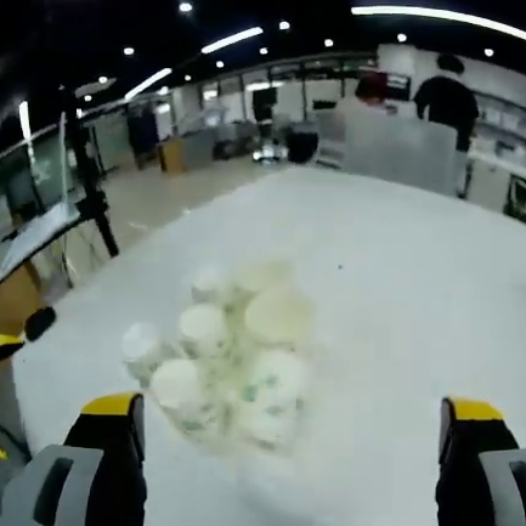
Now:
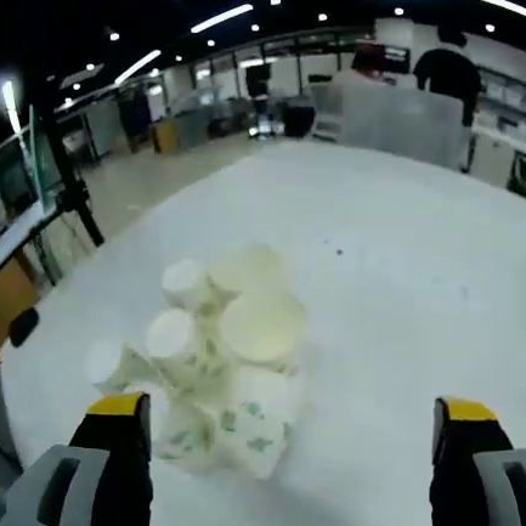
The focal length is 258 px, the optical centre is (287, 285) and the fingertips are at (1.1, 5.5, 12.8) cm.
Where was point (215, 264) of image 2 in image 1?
[232, 273]
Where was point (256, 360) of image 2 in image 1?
[274, 345]
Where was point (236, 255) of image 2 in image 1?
[249, 267]
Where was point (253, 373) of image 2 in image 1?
[269, 358]
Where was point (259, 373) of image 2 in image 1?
[275, 358]
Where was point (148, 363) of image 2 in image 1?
[175, 349]
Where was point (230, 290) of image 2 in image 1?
[250, 291]
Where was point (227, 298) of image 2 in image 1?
[247, 298]
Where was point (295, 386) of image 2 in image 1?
[304, 379]
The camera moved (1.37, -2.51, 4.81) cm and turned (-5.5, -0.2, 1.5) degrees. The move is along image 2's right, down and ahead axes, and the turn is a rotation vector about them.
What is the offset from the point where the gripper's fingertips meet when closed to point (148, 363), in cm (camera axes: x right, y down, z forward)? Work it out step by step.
Same point in image 1: (175, 349)
Lens distortion: too large to triangulate
Depth by eye ≈ 19.3 cm
Right of the camera ≈ -12.1 cm
Down from the camera ≈ 6.8 cm
Offset = (right, down, depth) − fingertips = (-12.1, 6.8, 19.3) − (1.1, 5.5, 12.8) = (-13.2, 1.3, 6.5) cm
Would closing now pinch that exact spot? no
